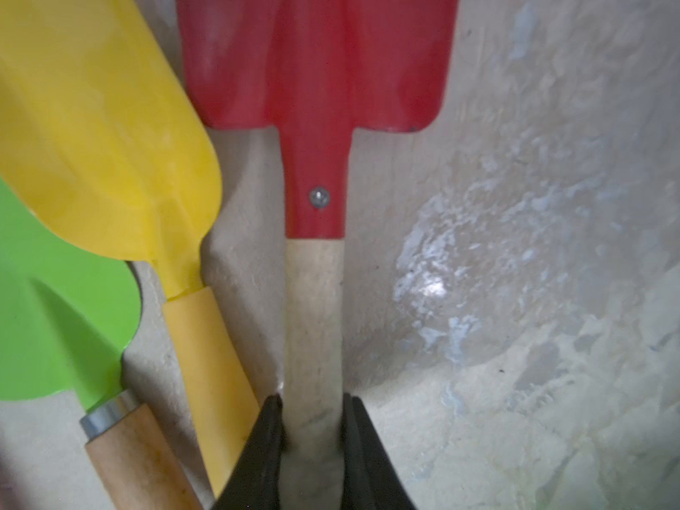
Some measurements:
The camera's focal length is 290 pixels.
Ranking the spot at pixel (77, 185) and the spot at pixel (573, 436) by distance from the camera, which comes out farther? The spot at pixel (573, 436).
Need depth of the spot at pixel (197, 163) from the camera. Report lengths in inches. 3.5in.
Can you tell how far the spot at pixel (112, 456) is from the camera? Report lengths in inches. 3.7in.
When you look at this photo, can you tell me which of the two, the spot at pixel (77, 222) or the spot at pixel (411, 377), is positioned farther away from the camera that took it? The spot at pixel (411, 377).
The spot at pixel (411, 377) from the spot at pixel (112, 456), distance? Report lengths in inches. 4.5in.
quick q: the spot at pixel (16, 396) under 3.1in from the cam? No.
